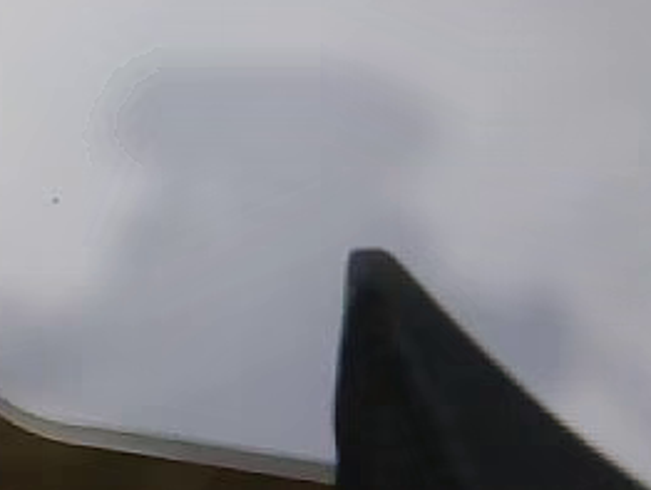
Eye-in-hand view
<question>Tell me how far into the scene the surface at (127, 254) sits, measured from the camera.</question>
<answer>36.4cm</answer>
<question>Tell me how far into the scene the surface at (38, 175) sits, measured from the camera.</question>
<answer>37.2cm</answer>
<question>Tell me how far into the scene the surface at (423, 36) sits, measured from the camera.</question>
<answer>41.5cm</answer>
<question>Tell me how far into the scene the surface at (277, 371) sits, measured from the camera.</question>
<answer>35.5cm</answer>
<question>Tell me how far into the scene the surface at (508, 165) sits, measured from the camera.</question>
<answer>39.6cm</answer>
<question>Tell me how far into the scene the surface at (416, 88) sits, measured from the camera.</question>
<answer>40.5cm</answer>
